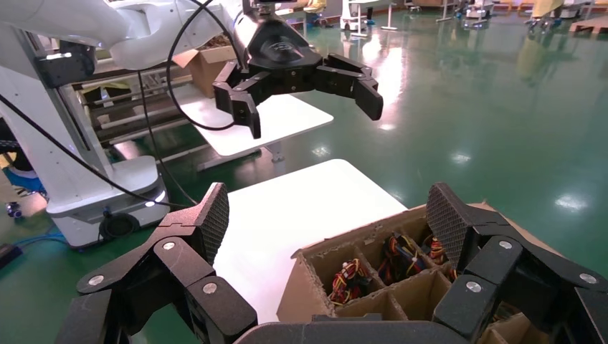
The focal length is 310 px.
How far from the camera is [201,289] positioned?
8.1 cm

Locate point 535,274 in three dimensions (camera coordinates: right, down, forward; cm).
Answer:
(7.0, 3.0, 9.5)

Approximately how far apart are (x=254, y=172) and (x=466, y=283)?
228.8 centimetres

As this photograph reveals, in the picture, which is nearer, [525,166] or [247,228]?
[247,228]

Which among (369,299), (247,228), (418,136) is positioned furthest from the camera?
(418,136)

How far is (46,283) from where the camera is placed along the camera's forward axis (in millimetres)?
1538

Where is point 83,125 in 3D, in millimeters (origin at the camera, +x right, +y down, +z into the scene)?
(-1124, -251, 1563)

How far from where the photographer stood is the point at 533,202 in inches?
70.06

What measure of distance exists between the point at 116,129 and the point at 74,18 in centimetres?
190.0

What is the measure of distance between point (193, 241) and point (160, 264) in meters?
0.014

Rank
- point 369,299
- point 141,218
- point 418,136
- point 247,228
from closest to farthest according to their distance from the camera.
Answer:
point 369,299, point 247,228, point 141,218, point 418,136

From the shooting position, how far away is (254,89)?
279mm

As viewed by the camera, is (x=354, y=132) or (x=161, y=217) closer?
(x=161, y=217)

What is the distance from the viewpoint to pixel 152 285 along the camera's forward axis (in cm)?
9.5

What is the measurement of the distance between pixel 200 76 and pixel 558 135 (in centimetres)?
270.3

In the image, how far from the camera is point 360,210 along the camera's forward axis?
0.923 metres

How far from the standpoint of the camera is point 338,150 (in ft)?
7.960

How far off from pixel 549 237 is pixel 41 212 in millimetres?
2998

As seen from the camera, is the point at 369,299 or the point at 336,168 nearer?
the point at 369,299

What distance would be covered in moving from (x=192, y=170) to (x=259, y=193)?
1519 mm

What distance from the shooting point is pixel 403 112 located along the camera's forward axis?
9.492ft

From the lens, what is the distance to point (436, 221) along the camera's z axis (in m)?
0.138

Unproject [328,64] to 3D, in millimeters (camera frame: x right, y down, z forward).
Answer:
(22, -113, 318)
